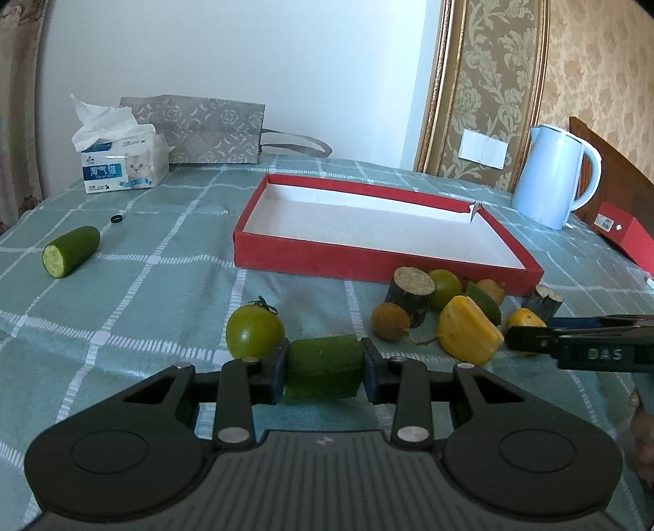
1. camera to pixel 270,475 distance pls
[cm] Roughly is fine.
Roughly 5cm.
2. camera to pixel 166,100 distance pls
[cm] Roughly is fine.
Roughly 45cm.
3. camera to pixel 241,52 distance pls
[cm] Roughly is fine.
Roughly 65cm.
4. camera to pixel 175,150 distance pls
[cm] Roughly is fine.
Roughly 48cm.
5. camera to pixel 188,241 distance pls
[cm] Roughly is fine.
Roughly 28cm.
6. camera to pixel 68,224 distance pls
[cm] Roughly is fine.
Roughly 28cm.
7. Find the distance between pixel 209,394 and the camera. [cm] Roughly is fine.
Roughly 9cm.
